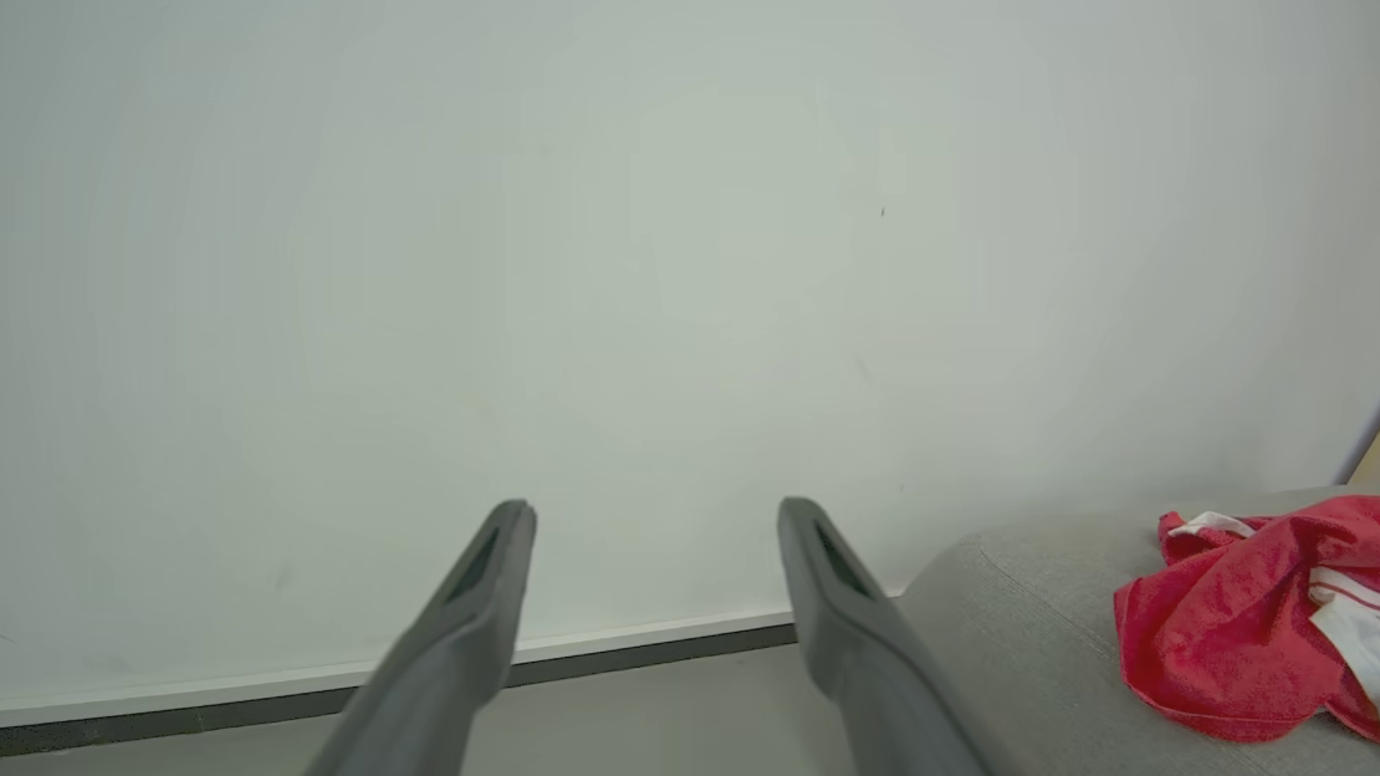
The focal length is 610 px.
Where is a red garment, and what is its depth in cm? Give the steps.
Pixel: (1233, 668)
Opposite edges: (1275, 517), (1275, 738)
Apparent span = 738 - 517 = 221 px
True span ≈ 14.2 cm
Distance from the camera = focal length * true span / apparent span = 610 * 14.2 / 221 = 39.2 cm
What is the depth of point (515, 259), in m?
0.549
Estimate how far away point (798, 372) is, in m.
0.701
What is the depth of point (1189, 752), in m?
0.394
